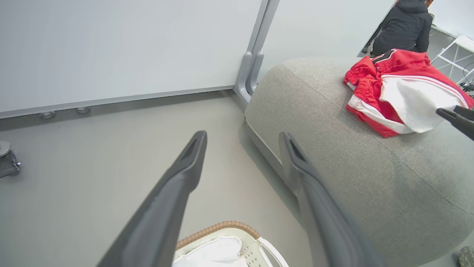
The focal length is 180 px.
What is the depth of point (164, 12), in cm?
47.1
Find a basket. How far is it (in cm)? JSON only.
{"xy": [231, 228], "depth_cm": 33.4}
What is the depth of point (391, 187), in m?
0.32
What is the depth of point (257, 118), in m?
0.56
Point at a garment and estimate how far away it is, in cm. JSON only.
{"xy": [400, 87], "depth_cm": 32.6}
